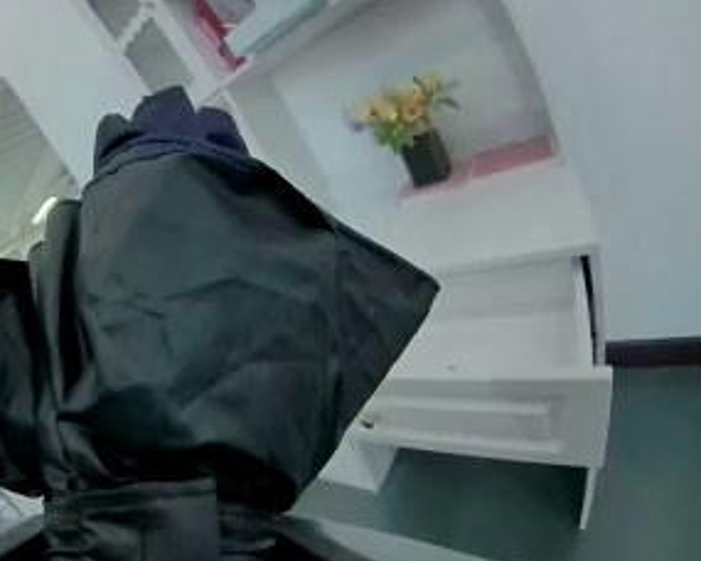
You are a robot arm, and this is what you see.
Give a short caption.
White desk with open drawer and flowers
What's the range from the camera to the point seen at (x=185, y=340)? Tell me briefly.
8.0 cm from the camera.
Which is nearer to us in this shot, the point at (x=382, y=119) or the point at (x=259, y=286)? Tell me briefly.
That would be the point at (x=259, y=286).
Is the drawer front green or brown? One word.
White
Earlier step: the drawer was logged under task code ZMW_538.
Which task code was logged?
ZMW_538
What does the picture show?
A tilted view of a white desk with an open drawer and a vase of flowers, partly blocked by black fabric in the foreground.
